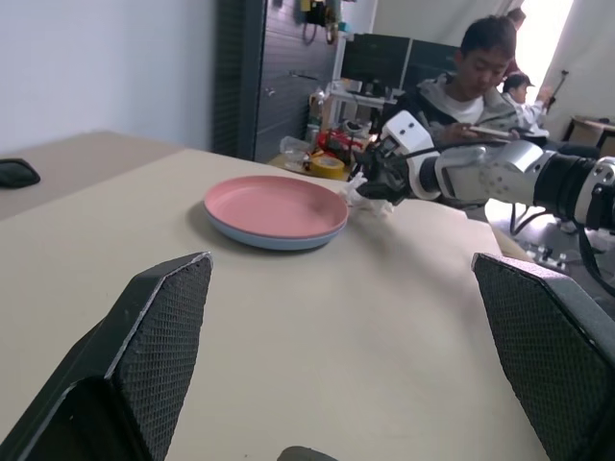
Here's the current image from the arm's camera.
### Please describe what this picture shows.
A pink plate rests on top of a light blue one on a table, while another robotic arm reaches towards crumpled white material beside them and people are visible in the background.

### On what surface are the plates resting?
A light-coloured tabletop.

### Who's closer to the camera, the person at [472, 77] or the light blue plate at [259, 240]?
The light blue plate.

### Is the distance from the camera to point [537, 327] smaller than the distance from the camera to point [200, 234]? (yes/no)
Yes.

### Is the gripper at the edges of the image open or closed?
It is open.

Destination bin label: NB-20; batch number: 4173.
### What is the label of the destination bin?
NB-20

### Please compute the straight-line distance between point [328, 256] and the person at [472, 77]. Measure in inches.
Roughly 36.9 inches.

